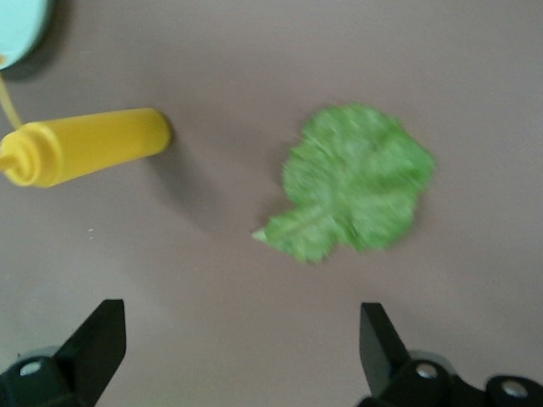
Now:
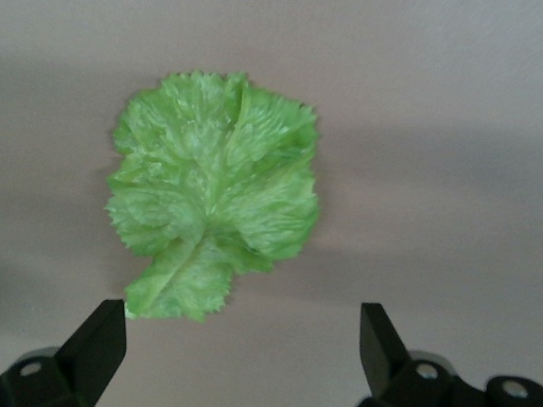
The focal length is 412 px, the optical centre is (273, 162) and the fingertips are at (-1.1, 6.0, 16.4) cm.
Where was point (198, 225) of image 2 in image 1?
[329, 199]
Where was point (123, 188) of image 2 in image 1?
[296, 157]
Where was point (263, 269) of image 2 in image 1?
[356, 248]
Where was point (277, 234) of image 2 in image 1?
[375, 226]
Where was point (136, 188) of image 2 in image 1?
[302, 161]
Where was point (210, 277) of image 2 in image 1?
[320, 237]
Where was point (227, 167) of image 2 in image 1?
[362, 172]
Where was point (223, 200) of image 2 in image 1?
[350, 191]
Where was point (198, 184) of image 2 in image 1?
[339, 175]
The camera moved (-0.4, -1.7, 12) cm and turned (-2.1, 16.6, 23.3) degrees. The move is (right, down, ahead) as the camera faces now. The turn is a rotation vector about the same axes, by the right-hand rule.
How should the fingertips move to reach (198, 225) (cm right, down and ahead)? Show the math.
In image 1: (329, 199)
Lens distortion: small
Corrected for the turn = (329, 199) rotated by (2.1, -16.6, -23.3) degrees = (219, 183)
Parallax in y = 183 - 225 = -42 px
Pixels from centre = 183 - 162 = 21 px
Depth = (focal length * move down - pixels from centre * move ahead) / parallax = (412 * (-1.7) - 21 * 12) / (-42) = (-700.4 - 252) / (-42) = -952.4 / (-42) = 22.7 cm
Right of the camera = (x - centre x) * depth / focal length = (198 - 273) * 22.7 / 412 = -4.1 cm
Down from the camera = (y - centre y) * depth / focal length = (225 - 162) * 22.7 / 412 = 3.5 cm
Offset = (right, down, depth) - fingertips = (-4.1, 3.5, 22.7) - (-1.1, 6.0, 16.4) = (-3.0, -2.5, 6.3) cm
Between the fingers? no
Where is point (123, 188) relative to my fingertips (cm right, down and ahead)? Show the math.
In image 1: (296, 157)
Lens distortion: small
Corrected for the turn = (296, 157) rotated by (2.1, -16.6, -23.3) degrees = (171, 157)
Parallax in x = 171 - 123 = 48 px
Pixels from centre = 171 - 273 = -102 px
Depth = (focal length * move right - pixels from centre * move ahead) / parallax = (412 * (-0.4) - (-102) * 12) / 48 = (-164.8 - (-1224)) / 48 = 1059.2 / 48 = 22.1 cm
Right of the camera = (x - centre x) * depth / focal length = (123 - 273) * 22.1 / 412 = -8.0 cm
Down from the camera = (y - centre y) * depth / focal length = (188 - 162) * 22.1 / 412 = 1.4 cm
Offset = (right, down, depth) - fingertips = (-8.0, 1.4, 22.1) - (-1.1, 6.0, 16.4) = (-6.9, -4.6, 5.7) cm
Between the fingers? no
